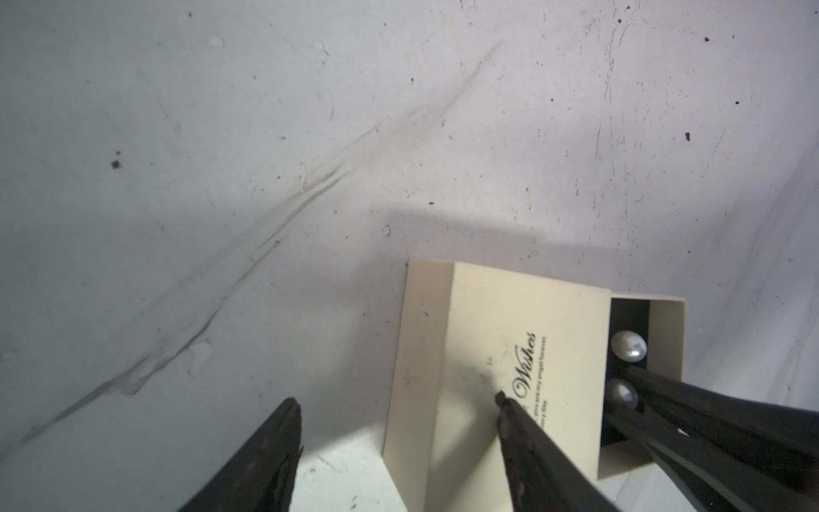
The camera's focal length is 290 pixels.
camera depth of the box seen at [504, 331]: 0.103 meters
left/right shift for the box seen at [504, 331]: right: 0.036 meters
